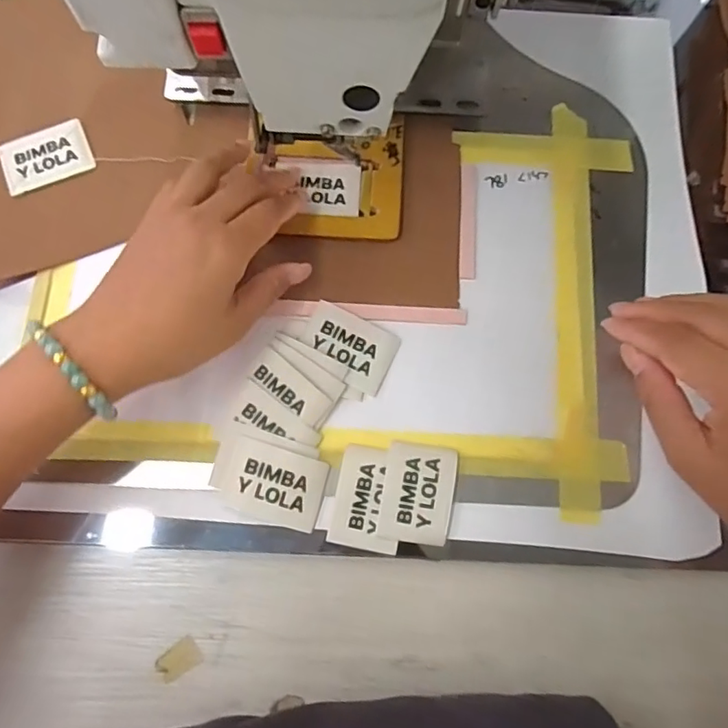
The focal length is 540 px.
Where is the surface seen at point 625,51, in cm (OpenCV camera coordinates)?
(19.2, -22.9, 39.4)

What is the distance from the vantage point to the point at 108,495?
319mm

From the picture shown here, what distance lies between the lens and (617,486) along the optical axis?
0.320 meters

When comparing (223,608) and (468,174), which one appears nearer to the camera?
(223,608)

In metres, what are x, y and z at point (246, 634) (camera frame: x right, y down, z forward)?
(-0.069, 0.159, 0.317)

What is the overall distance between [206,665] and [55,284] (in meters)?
0.252

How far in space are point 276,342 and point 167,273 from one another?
82 millimetres

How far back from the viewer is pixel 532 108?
38.2cm

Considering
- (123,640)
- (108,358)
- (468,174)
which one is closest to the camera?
(108,358)

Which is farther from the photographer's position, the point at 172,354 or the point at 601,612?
the point at 601,612

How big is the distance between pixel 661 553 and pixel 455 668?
13.6 cm

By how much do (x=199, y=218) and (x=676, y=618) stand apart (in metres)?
0.355

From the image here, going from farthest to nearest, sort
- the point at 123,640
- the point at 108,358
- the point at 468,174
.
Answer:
the point at 468,174, the point at 123,640, the point at 108,358

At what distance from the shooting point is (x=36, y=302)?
340mm

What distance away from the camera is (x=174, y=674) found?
31.2cm

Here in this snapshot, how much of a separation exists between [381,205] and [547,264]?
0.379ft

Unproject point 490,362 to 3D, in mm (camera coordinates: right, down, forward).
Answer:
(80, -1, 339)

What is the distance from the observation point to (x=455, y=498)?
0.318 m

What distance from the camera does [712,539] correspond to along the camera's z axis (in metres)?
0.311

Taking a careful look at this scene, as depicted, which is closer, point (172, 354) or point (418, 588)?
point (172, 354)

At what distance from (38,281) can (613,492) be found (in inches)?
15.01

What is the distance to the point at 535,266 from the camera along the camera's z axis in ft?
1.152

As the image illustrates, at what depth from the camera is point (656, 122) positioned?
0.380 meters
